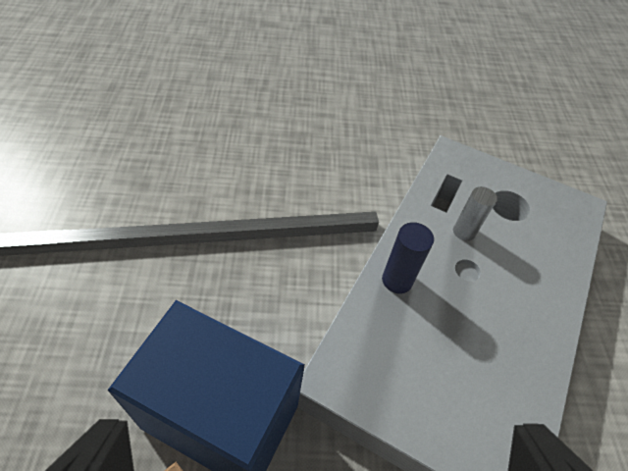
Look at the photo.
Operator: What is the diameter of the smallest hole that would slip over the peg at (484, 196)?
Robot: 1.3cm
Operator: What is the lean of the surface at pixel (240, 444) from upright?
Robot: 90 deg
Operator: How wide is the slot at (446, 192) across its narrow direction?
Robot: 1.0cm
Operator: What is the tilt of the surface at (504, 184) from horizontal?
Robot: 0 deg
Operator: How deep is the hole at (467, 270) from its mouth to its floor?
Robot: 0.4cm
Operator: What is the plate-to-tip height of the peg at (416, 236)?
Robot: 3.8cm
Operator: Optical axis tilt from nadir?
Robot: 37 deg
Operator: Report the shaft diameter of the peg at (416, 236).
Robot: 1.6cm
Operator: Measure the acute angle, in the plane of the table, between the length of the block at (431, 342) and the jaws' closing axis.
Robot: 62 deg
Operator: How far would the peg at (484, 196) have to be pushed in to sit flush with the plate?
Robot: 3.0cm
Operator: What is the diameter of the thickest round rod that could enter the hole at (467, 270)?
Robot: 1.4cm
